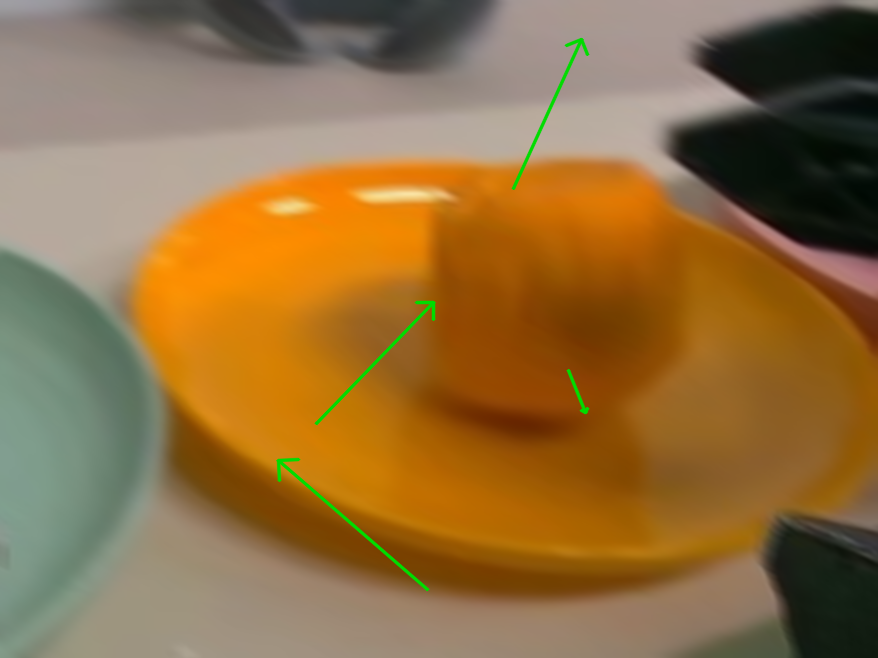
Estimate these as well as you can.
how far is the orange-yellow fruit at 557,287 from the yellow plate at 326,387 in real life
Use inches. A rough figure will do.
3 inches or so.
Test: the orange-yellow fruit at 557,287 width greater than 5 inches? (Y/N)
N
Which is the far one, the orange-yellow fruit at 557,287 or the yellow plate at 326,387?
Farther: the yellow plate
